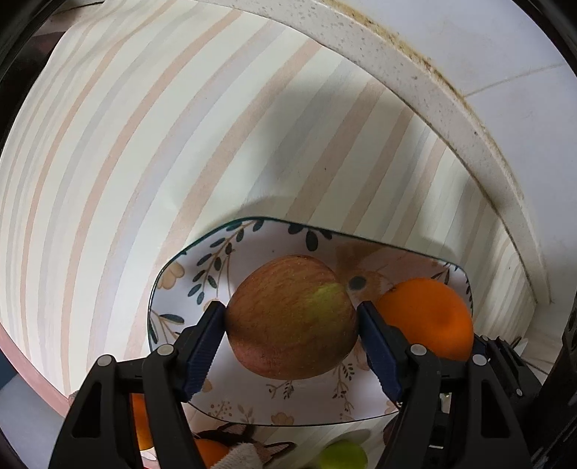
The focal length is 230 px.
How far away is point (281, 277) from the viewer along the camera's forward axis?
0.102 m

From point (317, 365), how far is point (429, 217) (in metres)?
0.156

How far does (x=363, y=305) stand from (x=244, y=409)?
0.414 feet

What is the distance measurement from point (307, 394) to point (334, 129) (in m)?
0.210

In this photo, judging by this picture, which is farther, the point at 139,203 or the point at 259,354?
the point at 139,203

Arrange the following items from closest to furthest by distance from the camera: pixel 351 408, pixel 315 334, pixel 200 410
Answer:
pixel 315 334 → pixel 200 410 → pixel 351 408

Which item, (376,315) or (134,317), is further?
(134,317)

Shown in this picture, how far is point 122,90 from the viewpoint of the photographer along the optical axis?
11.8 centimetres

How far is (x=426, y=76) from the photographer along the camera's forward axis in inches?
4.70

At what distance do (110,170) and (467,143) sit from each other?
301 millimetres

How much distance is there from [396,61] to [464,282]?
194mm

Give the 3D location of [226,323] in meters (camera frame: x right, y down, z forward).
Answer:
(-0.031, 0.044, 0.105)

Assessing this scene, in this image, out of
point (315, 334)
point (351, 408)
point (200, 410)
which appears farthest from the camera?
point (351, 408)

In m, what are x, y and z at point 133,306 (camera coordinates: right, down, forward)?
(-0.116, 0.052, 0.135)

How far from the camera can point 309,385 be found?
157 millimetres

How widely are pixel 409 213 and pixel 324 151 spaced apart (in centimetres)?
8.6

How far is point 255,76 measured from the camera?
13.7 centimetres

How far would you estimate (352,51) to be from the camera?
0.137 metres

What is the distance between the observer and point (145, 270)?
13.6 cm

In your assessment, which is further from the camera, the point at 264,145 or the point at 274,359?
the point at 264,145

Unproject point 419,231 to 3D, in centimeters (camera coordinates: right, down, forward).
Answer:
(11.2, -0.3, 17.2)

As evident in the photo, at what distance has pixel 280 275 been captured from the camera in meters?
0.103

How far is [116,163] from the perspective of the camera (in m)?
0.125
